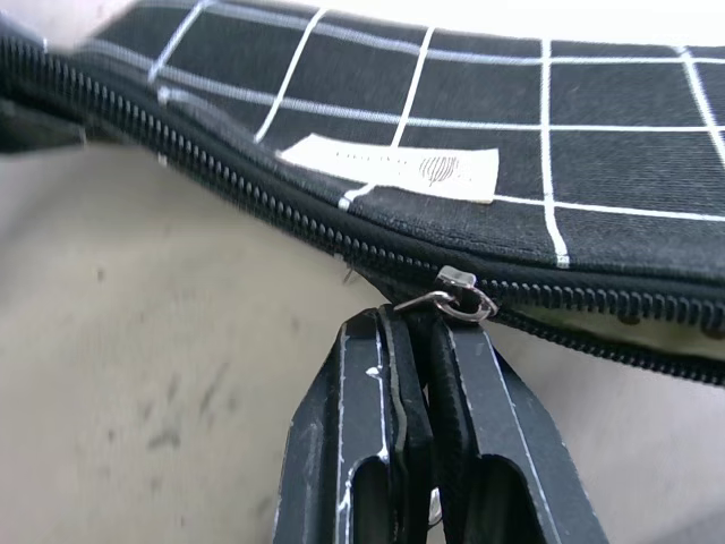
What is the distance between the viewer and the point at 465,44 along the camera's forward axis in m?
0.15

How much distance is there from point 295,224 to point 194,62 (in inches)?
3.21

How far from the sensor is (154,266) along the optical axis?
13.2cm

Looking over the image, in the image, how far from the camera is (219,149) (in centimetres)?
8.7

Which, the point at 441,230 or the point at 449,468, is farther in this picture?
the point at 441,230

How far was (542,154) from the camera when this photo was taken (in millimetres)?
114

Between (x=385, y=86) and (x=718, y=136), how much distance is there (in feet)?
0.29

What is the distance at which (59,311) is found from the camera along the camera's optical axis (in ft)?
0.41

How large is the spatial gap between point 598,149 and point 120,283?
0.14 m

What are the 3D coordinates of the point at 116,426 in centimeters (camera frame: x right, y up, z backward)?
(-6.4, -4.1, -11.8)

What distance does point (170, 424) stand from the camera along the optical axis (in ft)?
0.39

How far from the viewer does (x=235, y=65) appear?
137mm

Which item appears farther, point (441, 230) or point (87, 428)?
point (87, 428)

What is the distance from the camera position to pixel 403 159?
0.384 ft

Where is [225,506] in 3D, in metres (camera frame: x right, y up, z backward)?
(-0.032, -0.057, -0.109)

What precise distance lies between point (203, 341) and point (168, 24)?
99mm

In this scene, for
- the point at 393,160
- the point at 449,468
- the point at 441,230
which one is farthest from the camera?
the point at 393,160

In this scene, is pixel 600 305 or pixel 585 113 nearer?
pixel 600 305

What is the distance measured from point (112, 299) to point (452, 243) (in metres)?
0.10

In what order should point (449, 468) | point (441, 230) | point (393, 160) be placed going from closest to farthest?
point (449, 468), point (441, 230), point (393, 160)

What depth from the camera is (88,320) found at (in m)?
0.13

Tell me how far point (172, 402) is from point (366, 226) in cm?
7.7

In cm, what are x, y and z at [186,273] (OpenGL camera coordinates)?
(-5.0, 0.0, -13.1)
